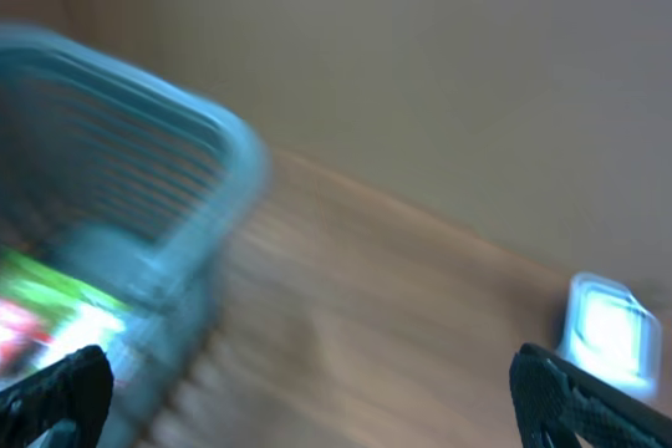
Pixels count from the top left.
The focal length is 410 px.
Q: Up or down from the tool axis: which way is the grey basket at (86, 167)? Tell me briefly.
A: Go down.
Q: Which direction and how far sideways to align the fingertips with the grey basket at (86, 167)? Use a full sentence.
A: The arm's lateral step to align the jaws with the grey basket at (86, 167) is 9.8 in to the left.
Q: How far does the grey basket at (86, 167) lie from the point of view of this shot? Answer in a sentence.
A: The distance from the camera to the grey basket at (86, 167) comes out to 17.3 in.
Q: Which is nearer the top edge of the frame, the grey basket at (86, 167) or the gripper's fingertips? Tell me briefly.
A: The grey basket at (86, 167) is closer to the top edge than the gripper's fingertips.
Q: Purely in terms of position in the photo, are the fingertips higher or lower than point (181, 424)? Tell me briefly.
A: In the photo, the fingertips appear higher than point (181, 424).
